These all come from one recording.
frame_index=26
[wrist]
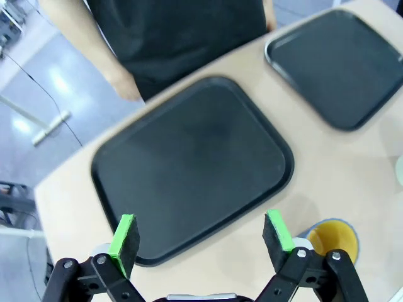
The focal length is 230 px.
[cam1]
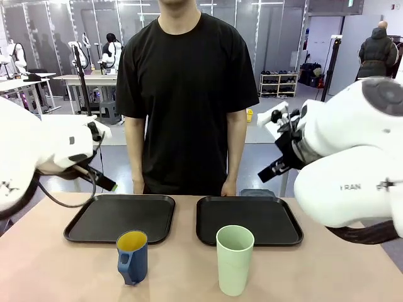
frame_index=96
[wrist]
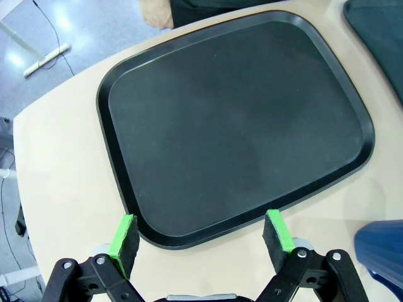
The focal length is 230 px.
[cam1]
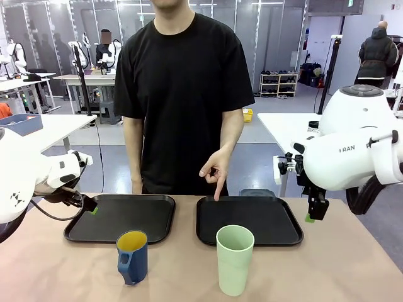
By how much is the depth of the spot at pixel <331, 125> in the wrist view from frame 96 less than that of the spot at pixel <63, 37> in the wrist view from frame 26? 185.2 centimeters.
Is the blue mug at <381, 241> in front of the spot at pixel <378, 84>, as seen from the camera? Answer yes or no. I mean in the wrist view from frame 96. Yes.
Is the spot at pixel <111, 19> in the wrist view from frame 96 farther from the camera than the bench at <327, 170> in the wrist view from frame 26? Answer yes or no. Yes.
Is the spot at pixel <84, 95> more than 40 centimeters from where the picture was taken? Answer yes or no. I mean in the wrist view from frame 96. No.
